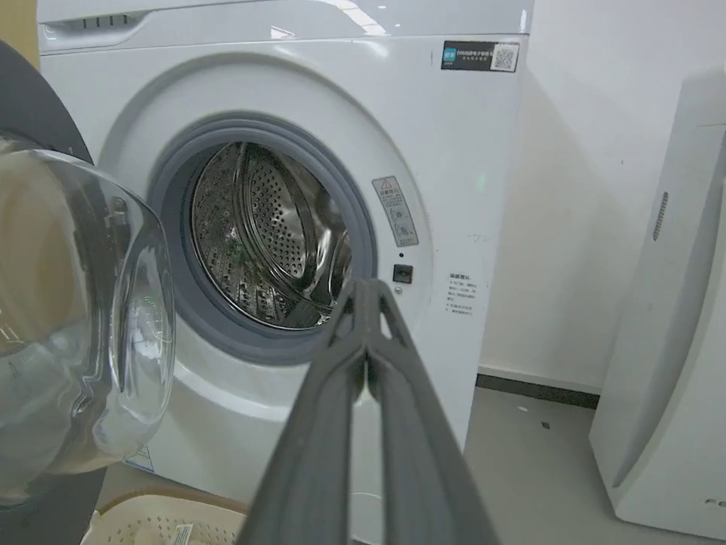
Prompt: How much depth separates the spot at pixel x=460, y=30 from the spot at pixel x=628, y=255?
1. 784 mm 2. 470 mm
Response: 2

